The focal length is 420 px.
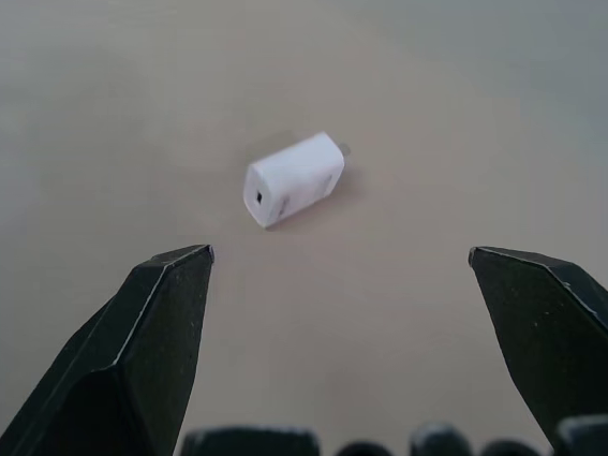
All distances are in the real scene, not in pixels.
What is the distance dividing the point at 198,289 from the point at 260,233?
141mm

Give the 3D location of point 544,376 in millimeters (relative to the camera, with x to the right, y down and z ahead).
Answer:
(43, 26, 75)

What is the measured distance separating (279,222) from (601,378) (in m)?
0.189

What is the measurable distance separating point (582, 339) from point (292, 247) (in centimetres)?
17.6

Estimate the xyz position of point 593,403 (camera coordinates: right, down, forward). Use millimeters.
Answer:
(44, 27, 64)

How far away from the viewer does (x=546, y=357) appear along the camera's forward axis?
0.074 meters

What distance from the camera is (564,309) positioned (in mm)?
69

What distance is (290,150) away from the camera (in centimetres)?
22.0

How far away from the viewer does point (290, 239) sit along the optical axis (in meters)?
0.236

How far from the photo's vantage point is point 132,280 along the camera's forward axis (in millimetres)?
72

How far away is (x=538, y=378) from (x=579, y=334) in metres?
0.015

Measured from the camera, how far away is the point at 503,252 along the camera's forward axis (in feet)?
0.292

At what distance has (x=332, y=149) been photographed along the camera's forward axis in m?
0.229

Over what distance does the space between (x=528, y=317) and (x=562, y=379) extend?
0.49 inches

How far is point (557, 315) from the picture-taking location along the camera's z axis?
2.78 inches

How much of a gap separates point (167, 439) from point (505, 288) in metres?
0.070

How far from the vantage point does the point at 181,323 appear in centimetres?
8.0

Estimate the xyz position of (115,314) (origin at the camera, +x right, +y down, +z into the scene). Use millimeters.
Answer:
(-29, 13, 66)
